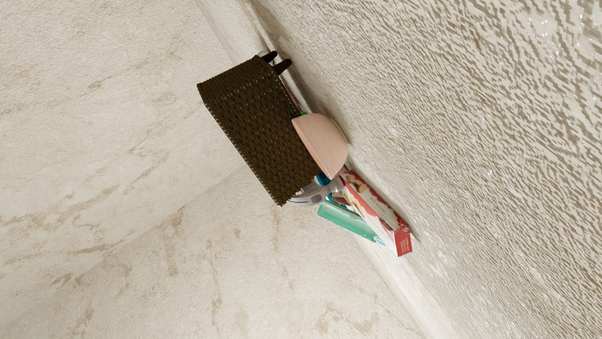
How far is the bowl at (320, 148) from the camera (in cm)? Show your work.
Edge pixels: (294, 118), (333, 177)
Physical span ≈ 15.3 cm
Span in the image = √((333 − 294)² + (177 − 118)²) = 71 px
Focal length ≈ 430 px
Depth = focal length × physical span ÷ span in the image = 430 × 15.3 ÷ 71 = 92.7 cm
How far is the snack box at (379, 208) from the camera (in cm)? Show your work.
Edge pixels: (339, 174), (412, 251)
Physical span ≈ 24.3 cm
Span in the image = √((412 − 339)² + (251 − 174)²) = 106 px
Depth = focal length × physical span ÷ span in the image = 430 × 24.3 ÷ 106 = 98.6 cm
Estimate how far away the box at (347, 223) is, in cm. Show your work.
Edge pixels: (317, 211), (384, 244)
Physical span ≈ 20.2 cm
Span in the image = √((384 − 317)² + (244 − 211)²) = 75 px
Depth = focal length × physical span ÷ span in the image = 430 × 20.2 ÷ 75 = 115.8 cm
